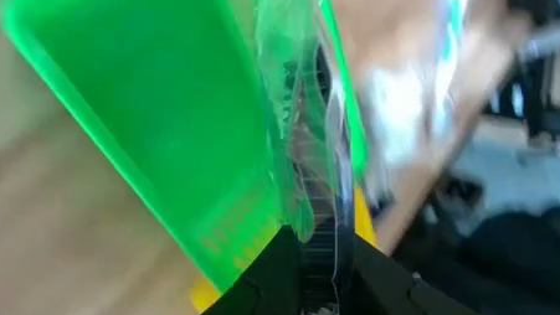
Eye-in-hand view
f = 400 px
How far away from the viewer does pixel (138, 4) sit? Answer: About 16.5 centimeters.
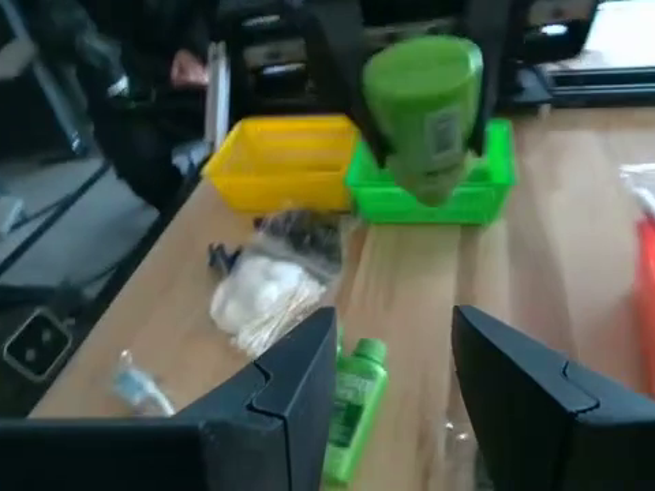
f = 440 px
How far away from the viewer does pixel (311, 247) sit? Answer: About 40.5 centimeters.
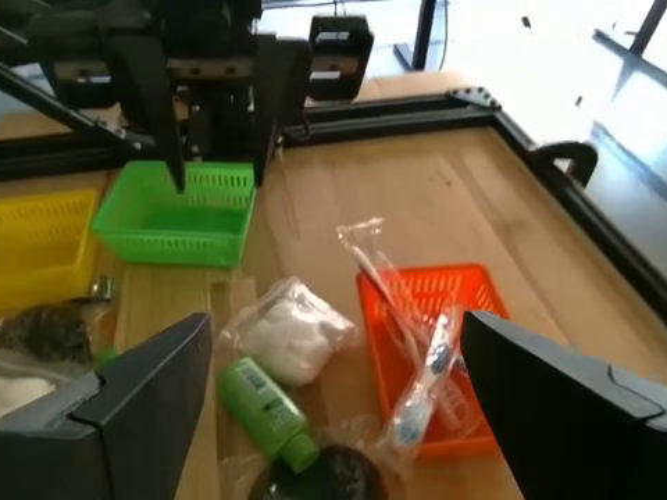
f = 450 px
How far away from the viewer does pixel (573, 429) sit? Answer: About 7.2 centimeters.
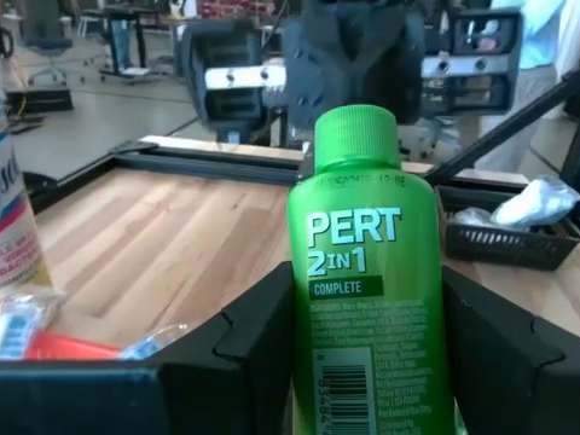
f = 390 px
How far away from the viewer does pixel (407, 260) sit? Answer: About 8.8 centimeters.
